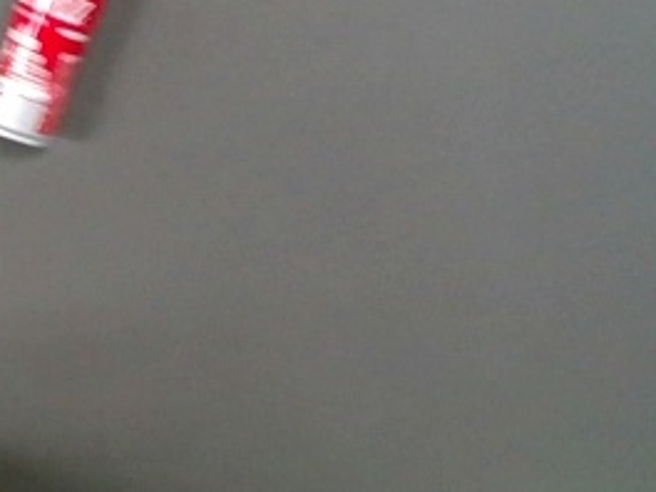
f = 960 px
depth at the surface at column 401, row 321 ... 704 millimeters
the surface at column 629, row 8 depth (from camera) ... 659 millimeters
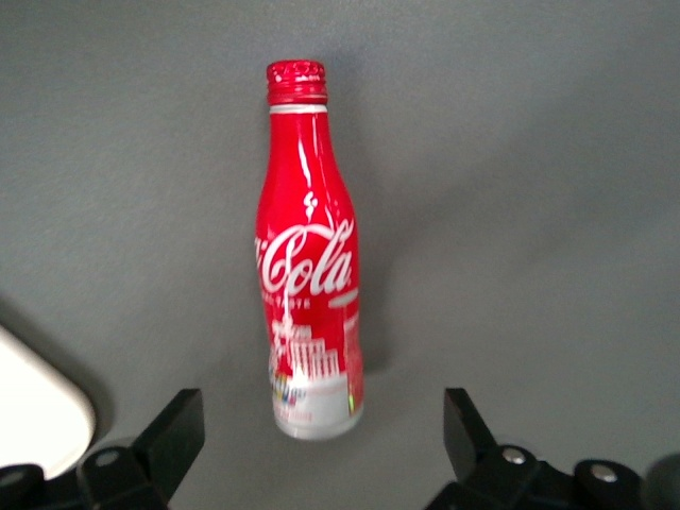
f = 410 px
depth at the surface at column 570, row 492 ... 91 millimeters
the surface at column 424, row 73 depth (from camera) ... 216 millimeters
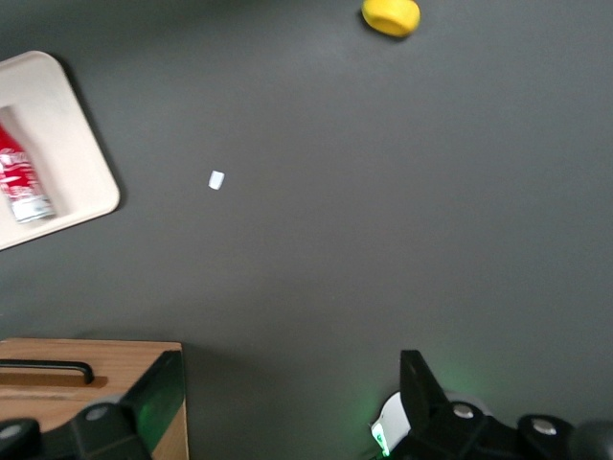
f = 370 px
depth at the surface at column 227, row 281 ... 671 millimeters
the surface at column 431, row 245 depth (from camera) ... 661 millimeters
